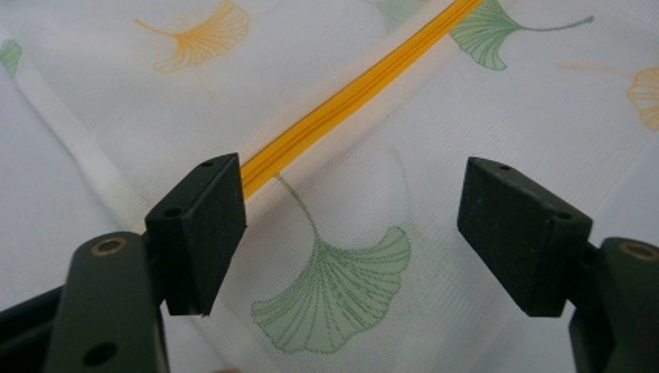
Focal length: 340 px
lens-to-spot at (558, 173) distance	4.7 inches.
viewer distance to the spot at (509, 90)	5.3 inches.
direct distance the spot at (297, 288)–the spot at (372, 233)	1.3 inches.
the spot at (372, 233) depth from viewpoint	4.7 inches.
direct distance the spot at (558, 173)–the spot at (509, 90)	1.5 inches.
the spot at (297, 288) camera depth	4.5 inches.
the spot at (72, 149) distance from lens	5.8 inches.
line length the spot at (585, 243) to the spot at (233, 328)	4.0 inches.
